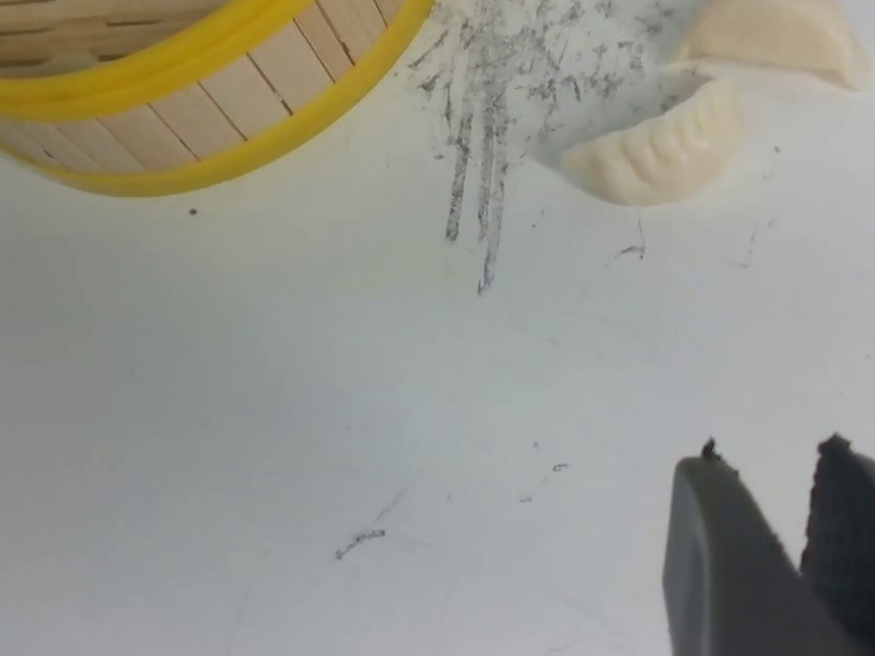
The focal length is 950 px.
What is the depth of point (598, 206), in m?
0.30
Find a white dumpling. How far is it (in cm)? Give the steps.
Pixel: (653, 162)
Endpoints: (593, 191), (741, 119)
Apparent size = sqrt((741 - 593)^2 + (191 - 119)^2) = 165 px
True size: about 4.8 cm
Distance from the camera = focal length * true size / apparent size = 950 * 4.8 / 165 = 27.6 cm
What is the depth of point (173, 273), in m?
0.35
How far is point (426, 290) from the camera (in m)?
0.31
